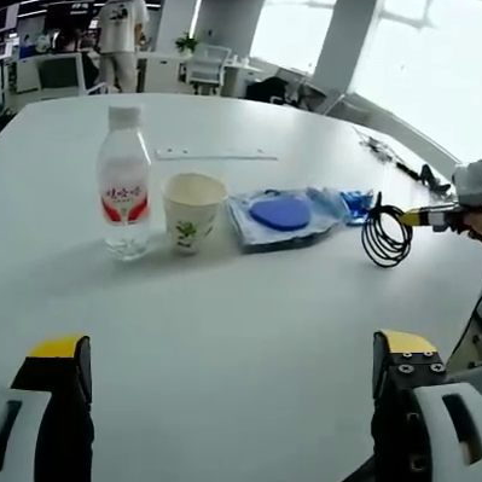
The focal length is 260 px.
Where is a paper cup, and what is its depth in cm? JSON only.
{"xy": [195, 196], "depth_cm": 30.3}
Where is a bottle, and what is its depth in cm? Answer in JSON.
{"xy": [122, 160], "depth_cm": 20.5}
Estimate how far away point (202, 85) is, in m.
2.890
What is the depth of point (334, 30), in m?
2.171
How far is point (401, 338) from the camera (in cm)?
8.6
